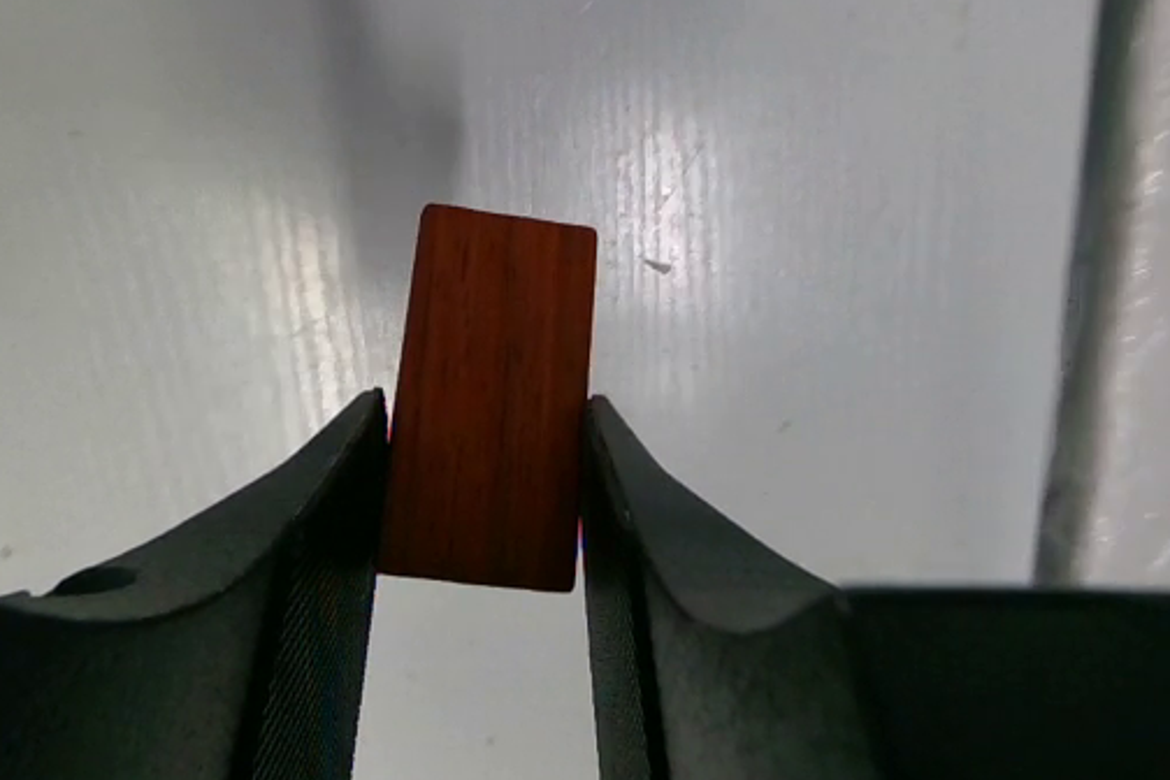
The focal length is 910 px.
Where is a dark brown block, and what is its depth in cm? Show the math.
Pixel: (493, 367)
Opposite edges: (475, 583), (511, 216)
Apparent span = √((511 - 475)² + (583 - 216)²) = 369 px
Physical span ≈ 6.1 cm
Depth = focal length × physical span / apparent span = 910 × 6.1 / 369 = 15.0 cm
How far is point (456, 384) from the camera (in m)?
0.15
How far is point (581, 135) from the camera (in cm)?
21.2
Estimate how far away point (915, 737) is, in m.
0.03
